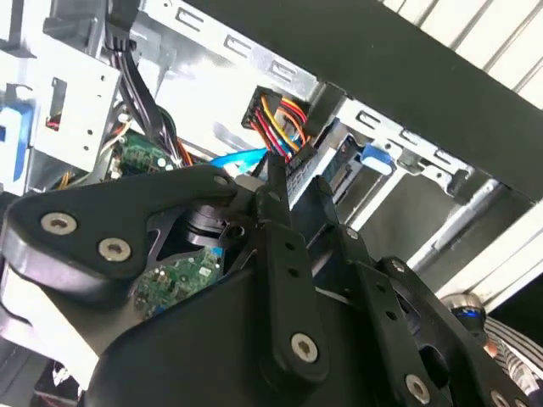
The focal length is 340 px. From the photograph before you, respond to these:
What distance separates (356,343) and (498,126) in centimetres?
13.3

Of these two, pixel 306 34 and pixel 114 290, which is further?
pixel 306 34

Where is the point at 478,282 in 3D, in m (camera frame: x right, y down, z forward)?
(0.279, 0.108, 0.446)

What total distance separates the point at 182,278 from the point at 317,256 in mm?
336

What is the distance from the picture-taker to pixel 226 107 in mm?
329

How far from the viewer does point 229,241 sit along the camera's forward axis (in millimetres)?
109

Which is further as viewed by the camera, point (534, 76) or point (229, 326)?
point (534, 76)

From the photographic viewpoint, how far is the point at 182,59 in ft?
1.00

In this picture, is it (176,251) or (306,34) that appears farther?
(306,34)

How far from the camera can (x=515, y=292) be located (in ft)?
1.49

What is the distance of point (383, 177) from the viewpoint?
0.643 feet

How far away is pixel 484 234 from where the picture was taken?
0.19 metres

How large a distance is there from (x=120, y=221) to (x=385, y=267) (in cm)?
8.4

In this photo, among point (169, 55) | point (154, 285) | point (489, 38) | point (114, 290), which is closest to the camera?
point (114, 290)

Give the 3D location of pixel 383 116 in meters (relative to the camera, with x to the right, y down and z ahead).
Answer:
(0.053, -0.040, 0.158)

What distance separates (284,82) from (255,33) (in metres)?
0.02

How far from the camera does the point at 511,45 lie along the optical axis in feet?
0.98

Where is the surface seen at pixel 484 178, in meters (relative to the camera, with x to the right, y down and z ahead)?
(0.112, -0.012, 0.175)

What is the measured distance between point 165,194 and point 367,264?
67mm

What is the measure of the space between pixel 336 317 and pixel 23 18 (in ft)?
0.59

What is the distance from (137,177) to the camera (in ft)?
0.30

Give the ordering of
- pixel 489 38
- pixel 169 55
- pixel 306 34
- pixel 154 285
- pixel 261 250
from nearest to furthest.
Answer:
pixel 261 250, pixel 306 34, pixel 169 55, pixel 489 38, pixel 154 285

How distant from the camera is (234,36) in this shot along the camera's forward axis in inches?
5.59
